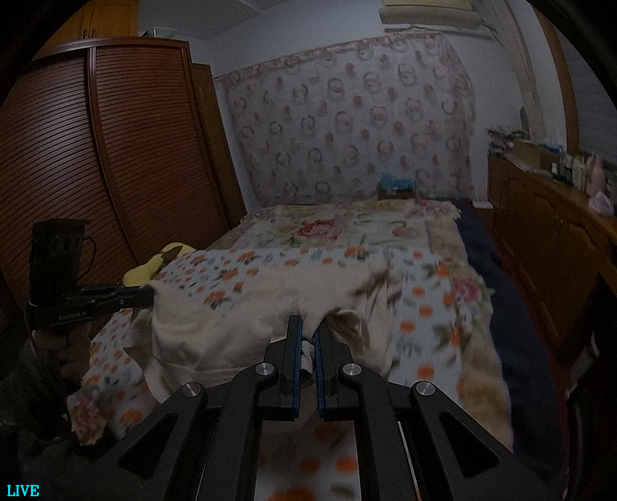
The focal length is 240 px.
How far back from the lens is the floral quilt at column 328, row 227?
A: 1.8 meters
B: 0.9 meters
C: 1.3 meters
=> C
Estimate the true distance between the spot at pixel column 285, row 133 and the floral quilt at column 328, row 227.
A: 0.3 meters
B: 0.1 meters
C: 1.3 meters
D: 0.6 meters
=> C
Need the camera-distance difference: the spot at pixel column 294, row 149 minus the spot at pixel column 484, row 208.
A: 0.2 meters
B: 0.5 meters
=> B
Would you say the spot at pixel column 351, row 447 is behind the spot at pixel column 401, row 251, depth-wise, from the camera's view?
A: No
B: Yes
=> A
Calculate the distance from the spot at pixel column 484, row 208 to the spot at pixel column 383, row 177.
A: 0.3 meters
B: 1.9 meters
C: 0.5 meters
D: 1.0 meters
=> D
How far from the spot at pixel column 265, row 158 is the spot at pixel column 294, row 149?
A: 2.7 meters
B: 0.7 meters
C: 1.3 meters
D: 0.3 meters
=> D
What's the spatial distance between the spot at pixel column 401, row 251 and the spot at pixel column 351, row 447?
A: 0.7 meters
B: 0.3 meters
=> B
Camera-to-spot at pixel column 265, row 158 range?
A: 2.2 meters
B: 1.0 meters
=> A
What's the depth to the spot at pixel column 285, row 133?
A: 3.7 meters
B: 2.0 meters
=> B
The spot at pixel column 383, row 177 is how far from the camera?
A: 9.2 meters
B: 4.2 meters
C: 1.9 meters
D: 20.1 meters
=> C
